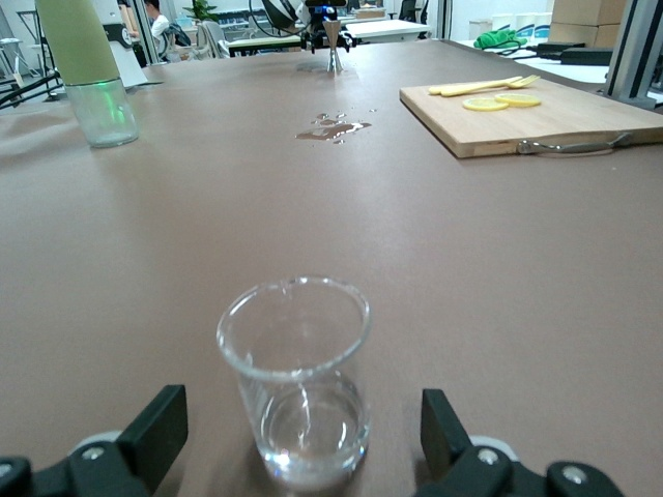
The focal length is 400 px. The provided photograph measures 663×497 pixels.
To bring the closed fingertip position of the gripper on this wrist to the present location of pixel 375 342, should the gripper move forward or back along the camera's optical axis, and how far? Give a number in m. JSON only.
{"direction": "forward", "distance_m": 0.032}

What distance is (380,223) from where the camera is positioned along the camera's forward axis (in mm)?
303

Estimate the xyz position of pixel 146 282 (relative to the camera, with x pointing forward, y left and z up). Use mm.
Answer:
(257, 121, -21)

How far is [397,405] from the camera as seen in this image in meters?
0.164

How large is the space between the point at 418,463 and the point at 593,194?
10.97 inches

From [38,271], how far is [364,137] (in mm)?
369

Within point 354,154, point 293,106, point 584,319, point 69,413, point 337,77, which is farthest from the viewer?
point 337,77

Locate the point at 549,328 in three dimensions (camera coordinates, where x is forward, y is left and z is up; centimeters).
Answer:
(19.5, -10.5, -3.8)

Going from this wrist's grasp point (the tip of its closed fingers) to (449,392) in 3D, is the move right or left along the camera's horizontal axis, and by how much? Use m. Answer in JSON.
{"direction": "right", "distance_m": 0.059}

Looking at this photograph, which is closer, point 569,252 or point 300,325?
point 300,325

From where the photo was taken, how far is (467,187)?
346mm

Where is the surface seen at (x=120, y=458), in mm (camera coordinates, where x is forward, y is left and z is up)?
(104, 56, -54)

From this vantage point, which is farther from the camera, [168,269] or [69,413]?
[168,269]

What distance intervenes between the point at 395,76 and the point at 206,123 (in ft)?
1.545

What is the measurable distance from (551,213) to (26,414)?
33.5cm

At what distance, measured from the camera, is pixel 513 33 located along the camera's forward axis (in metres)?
1.301

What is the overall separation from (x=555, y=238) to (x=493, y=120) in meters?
0.247

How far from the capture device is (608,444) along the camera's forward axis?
143 millimetres

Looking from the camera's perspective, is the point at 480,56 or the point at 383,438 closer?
the point at 383,438

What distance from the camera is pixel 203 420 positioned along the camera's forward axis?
0.164 meters

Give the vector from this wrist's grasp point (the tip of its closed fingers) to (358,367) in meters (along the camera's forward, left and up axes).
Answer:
(0.019, -0.022, 0.006)

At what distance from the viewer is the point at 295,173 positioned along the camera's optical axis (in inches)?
16.07

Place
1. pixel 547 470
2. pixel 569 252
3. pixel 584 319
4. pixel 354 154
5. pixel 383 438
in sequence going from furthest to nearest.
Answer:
pixel 354 154 > pixel 569 252 > pixel 584 319 > pixel 383 438 > pixel 547 470

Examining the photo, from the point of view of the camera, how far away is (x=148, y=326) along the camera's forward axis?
21.9cm

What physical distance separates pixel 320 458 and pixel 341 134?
1.441 ft

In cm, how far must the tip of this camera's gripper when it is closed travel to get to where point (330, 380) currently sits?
1.5

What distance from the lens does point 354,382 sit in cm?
17.5
